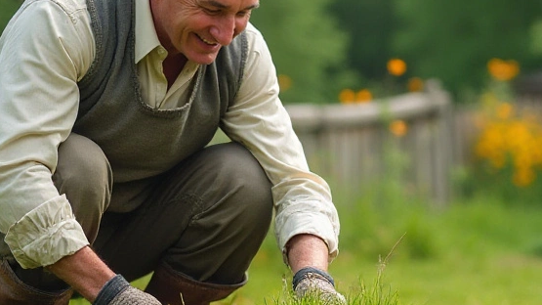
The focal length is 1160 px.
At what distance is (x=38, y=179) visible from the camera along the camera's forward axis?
11.3 feet

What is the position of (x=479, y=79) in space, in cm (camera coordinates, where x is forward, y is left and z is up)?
(3983, -725, 254)

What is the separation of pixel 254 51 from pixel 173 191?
1.82 ft

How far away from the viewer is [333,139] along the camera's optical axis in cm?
1041

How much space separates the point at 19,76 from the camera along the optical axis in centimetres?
352

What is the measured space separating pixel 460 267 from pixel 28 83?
5.74 metres

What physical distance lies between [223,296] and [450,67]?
3645 centimetres

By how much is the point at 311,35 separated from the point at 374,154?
19517 mm

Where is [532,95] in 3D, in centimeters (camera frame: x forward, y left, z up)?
(2112, -484, 107)

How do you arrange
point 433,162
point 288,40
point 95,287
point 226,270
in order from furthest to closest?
point 288,40
point 433,162
point 226,270
point 95,287

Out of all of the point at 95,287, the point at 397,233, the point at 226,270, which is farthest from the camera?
the point at 397,233

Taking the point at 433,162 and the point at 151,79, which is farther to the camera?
the point at 433,162

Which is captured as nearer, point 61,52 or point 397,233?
point 61,52

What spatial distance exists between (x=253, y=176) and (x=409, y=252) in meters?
5.42

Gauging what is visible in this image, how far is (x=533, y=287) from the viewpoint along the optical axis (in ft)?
23.8

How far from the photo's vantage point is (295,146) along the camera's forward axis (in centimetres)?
409

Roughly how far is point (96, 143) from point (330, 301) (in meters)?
0.99

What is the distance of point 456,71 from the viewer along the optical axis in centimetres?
3962

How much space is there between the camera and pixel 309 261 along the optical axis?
366cm

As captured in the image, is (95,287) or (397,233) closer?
(95,287)

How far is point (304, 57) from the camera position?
2914 cm

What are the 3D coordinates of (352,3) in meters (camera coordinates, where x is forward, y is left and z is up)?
(47.01, -3.29, 6.04)

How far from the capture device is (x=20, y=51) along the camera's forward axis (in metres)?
3.53
